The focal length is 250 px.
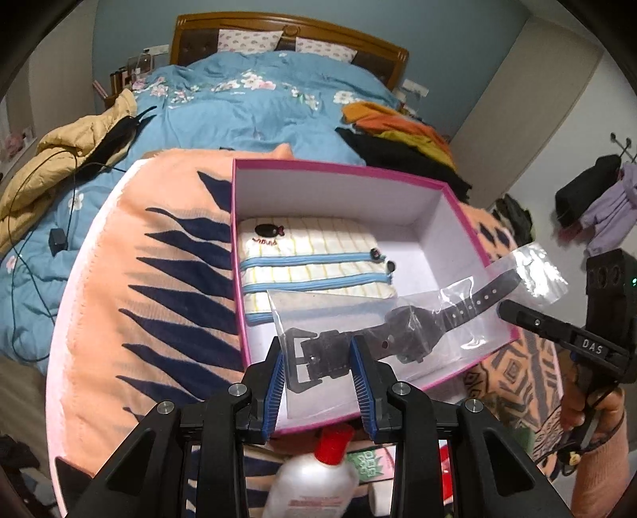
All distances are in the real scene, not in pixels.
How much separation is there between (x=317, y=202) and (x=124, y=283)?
26.1cm

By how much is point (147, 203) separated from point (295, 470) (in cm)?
36.3

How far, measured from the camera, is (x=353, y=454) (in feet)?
0.64

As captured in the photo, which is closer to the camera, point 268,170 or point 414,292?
point 268,170

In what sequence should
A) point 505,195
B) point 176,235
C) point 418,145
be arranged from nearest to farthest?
point 176,235 < point 418,145 < point 505,195

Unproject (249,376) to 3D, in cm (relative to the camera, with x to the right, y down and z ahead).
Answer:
(-2.7, 3.6, 8.6)

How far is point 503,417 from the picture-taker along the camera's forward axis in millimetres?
265

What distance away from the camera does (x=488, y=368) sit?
0.30 m

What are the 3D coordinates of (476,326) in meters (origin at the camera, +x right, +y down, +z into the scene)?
(0.148, 0.043, 0.195)

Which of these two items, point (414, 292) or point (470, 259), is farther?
point (414, 292)

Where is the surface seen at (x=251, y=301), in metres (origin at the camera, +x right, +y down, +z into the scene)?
(-0.072, 0.021, 0.250)

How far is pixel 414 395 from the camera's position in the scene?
7.3cm

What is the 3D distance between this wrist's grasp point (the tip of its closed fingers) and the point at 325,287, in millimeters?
152

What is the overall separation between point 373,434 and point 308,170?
9.93 inches

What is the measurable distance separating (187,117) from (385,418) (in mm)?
778

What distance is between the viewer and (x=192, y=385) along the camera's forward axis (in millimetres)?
201

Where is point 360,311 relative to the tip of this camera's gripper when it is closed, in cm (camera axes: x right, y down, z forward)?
(2.2, -1.8, 0.4)

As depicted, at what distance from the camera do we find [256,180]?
0.805 ft

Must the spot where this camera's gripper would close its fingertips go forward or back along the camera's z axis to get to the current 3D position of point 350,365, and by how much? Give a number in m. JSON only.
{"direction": "back", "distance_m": 0.021}

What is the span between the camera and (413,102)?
63.89 inches

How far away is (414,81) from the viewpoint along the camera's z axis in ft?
4.72

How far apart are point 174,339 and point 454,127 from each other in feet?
8.73

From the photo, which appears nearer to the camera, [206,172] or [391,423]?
[391,423]

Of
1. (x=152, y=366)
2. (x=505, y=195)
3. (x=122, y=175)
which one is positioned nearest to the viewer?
(x=152, y=366)

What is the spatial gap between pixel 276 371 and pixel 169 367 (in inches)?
7.00

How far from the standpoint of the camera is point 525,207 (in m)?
1.24

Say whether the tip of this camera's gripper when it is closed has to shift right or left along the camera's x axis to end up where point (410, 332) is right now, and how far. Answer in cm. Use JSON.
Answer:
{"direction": "right", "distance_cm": 6.2}
